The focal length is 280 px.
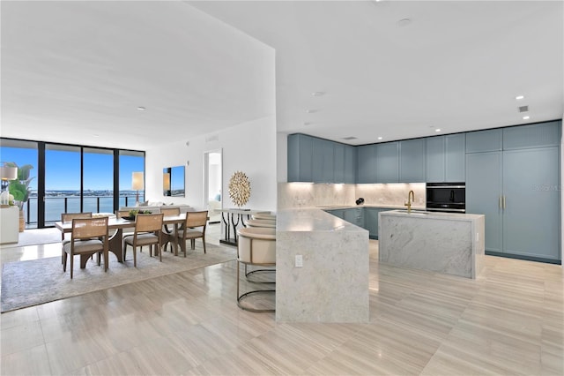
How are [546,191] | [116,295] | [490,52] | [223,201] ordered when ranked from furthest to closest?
[223,201] > [546,191] > [116,295] > [490,52]

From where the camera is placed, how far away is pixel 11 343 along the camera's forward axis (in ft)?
7.49

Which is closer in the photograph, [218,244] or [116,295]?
[116,295]

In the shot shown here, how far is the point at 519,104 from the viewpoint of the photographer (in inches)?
160

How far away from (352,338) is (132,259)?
4098 mm

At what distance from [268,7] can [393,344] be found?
107 inches

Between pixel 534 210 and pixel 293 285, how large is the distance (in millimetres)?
5135

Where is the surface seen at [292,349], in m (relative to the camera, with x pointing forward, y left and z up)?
(2.22, -0.08, -1.27)

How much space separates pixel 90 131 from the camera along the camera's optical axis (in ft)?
23.5

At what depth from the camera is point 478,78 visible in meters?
3.15

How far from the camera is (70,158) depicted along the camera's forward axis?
30.7ft

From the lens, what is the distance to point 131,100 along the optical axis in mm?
4699

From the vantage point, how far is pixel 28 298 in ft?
10.4

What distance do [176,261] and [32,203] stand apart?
7333 mm

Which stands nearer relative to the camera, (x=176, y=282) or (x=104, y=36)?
(x=104, y=36)

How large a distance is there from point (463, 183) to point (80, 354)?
673cm

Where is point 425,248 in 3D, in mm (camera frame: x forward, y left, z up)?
(4422, -2250, -948)

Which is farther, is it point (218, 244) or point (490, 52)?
point (218, 244)

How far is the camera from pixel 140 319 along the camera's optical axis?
2.70 m

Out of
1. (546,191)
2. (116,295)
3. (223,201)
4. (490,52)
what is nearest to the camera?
(490,52)

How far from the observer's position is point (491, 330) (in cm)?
251

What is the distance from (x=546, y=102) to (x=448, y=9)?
332 cm

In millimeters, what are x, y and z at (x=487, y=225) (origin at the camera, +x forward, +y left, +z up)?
(5602, -4095, -745)
